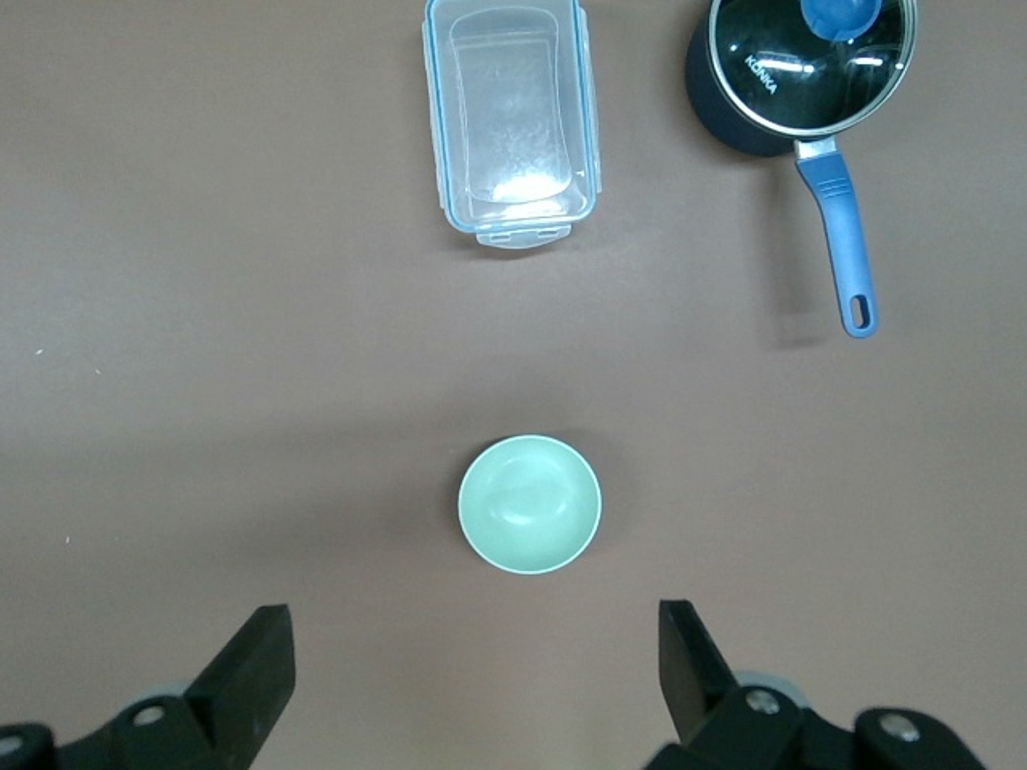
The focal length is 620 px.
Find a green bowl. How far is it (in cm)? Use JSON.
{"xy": [530, 504], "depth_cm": 62.2}
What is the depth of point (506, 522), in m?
0.62
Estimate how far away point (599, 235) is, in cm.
60.6
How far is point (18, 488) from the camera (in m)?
0.62
